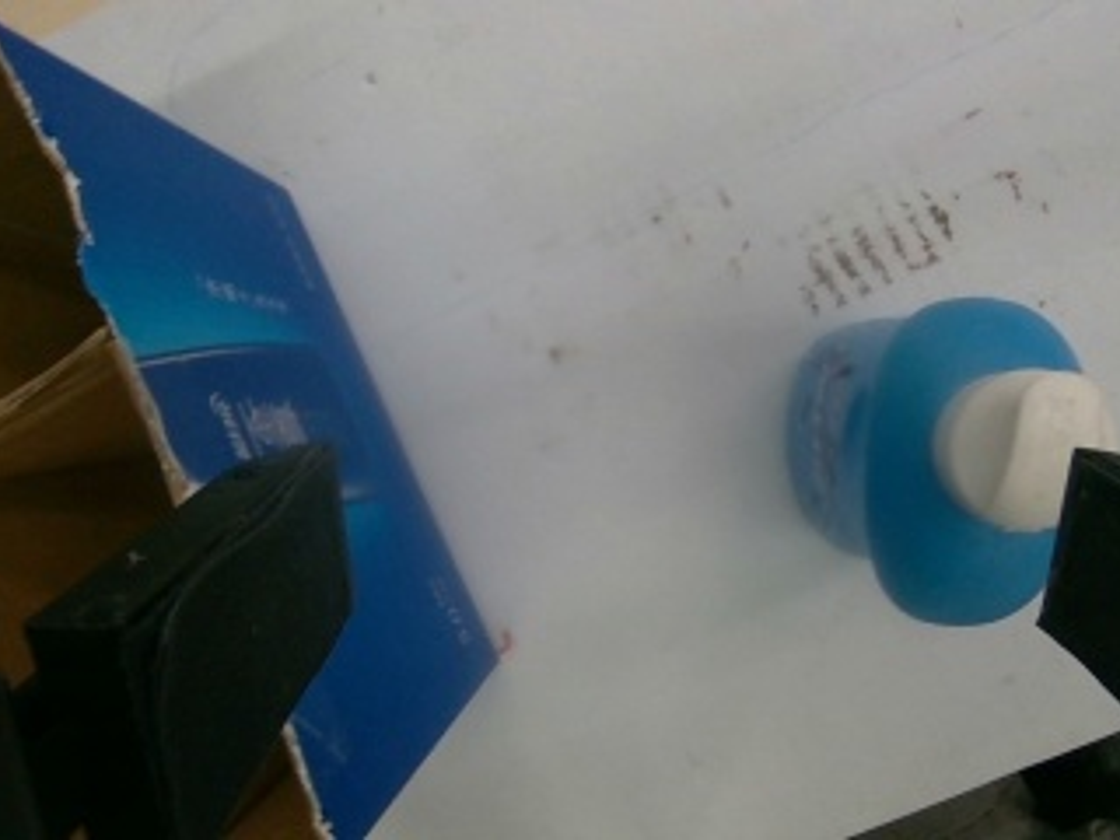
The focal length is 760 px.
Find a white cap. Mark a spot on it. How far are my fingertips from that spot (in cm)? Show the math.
Where the fingertips would meet: pixel (681, 471), depth ≈ 11.4 cm
White cap: pixel (1027, 414), depth ≈ 14.4 cm
Ahead = object depth − fingertip depth = 14.4 − 11.4 = 3.0 cm
Right of the fingertips ≈ 6.9 cm
Down from the fingertips ≈ -0.9 cm
Total distance = √(ahead² + right² + down²) = √(3.0² + 6.9² + (-0.9)²) = 7.6 cm
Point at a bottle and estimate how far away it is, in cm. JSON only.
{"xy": [946, 407], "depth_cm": 16.4}
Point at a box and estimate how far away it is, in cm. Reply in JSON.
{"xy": [113, 341], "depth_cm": 19.7}
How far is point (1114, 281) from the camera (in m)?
0.327
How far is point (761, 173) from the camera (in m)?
0.338
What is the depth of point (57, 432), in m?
0.239
